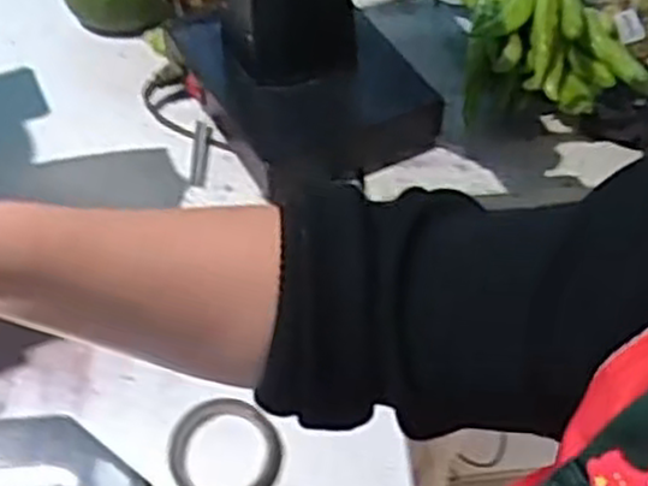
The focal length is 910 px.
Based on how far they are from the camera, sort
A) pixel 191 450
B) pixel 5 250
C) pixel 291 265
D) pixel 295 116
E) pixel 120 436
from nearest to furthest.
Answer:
pixel 5 250
pixel 291 265
pixel 191 450
pixel 120 436
pixel 295 116

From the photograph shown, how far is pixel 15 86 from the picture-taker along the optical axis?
41.84 inches

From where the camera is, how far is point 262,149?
0.935 meters

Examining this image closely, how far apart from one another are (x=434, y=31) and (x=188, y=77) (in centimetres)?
29.8

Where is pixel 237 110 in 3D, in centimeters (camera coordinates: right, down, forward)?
(-8.7, -13.5, 95.7)

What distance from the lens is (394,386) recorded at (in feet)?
1.488

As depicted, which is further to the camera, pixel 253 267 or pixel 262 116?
pixel 262 116

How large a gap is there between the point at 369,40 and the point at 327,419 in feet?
1.877

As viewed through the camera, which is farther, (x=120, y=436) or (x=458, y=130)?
(x=458, y=130)

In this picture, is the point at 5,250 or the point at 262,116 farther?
the point at 262,116

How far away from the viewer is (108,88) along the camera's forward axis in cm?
106.2

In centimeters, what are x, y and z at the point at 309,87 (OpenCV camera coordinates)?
(-1.3, -15.2, 91.3)

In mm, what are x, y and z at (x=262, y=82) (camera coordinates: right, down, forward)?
(-63, -168, 984)

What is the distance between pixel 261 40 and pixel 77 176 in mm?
238

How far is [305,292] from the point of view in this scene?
42.0cm

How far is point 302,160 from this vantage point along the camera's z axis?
3.070ft

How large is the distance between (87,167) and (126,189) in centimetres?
4.6

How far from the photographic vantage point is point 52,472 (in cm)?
58.9

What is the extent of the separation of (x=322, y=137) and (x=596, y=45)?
0.303 m

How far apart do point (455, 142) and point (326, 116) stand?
0.143 meters

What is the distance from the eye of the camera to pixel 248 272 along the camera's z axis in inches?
16.07

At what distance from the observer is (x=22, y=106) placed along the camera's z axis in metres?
1.066

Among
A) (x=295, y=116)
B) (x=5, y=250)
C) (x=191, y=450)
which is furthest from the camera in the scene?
(x=295, y=116)
